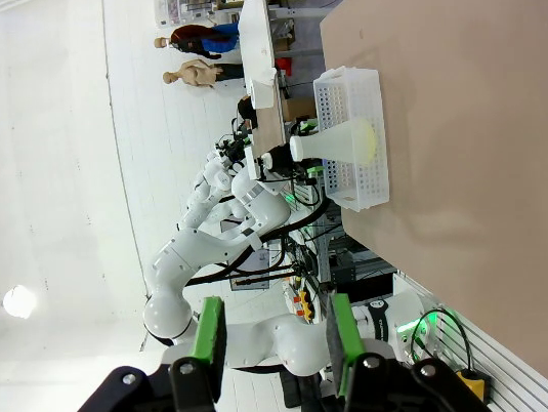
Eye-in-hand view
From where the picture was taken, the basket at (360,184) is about 0.71 m away.
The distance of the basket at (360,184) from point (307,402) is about 2.43 m.
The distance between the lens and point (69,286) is 4.59 m.
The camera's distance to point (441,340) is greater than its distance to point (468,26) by 0.40 m.
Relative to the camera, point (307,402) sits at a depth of 2.58 m.
